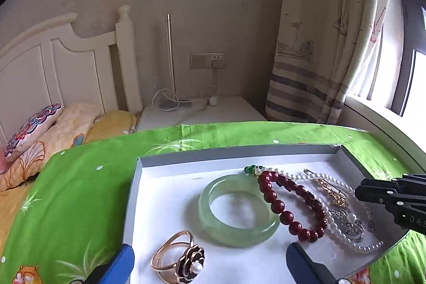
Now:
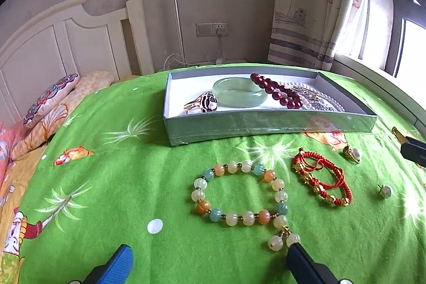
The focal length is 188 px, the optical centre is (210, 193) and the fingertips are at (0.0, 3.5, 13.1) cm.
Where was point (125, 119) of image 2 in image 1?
[81, 242]
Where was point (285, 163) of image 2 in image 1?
out of view
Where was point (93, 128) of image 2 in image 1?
[48, 239]
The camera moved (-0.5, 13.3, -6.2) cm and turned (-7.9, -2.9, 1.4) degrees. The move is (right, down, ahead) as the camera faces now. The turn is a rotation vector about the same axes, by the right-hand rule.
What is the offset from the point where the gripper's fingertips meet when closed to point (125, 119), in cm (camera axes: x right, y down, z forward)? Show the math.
Match in image 1: (81, 242)
Lens distortion: too large to triangulate
Depth by eye ≈ 23.1 cm
Right of the camera ≈ -12.0 cm
Down from the camera ≈ -10.5 cm
Offset = (right, down, depth) − fingertips = (-12.0, -10.5, 23.1) − (0.0, 3.5, 13.1) = (-12.0, -14.0, 10.0) cm
Between the fingers? no
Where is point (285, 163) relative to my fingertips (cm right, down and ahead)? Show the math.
Match in image 1: out of view, so can't triangulate
Depth by eye ≈ 16.2 cm
Right of the camera ≈ 7.0 cm
Down from the camera ≈ -2.8 cm
Offset = (right, down, depth) − fingertips = (7.0, -2.8, 16.2) − (0.0, 3.5, 13.1) = (7.0, -6.3, 3.1) cm
Between the fingers? no
